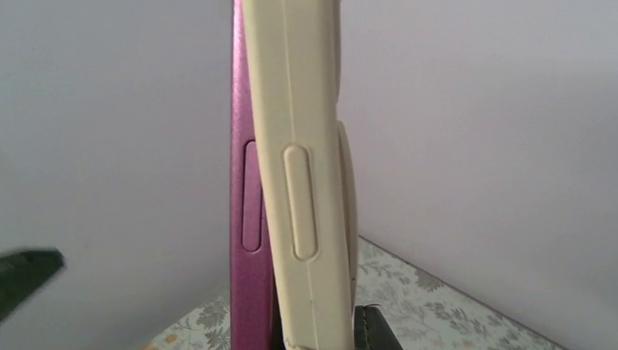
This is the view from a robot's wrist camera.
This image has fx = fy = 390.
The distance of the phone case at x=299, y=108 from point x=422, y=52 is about 44.0 cm.
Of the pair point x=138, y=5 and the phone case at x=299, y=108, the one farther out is point x=138, y=5.
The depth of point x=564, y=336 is 48.1 cm.
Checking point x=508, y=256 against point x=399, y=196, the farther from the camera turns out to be point x=399, y=196.
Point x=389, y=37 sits 48.3 cm from the camera.
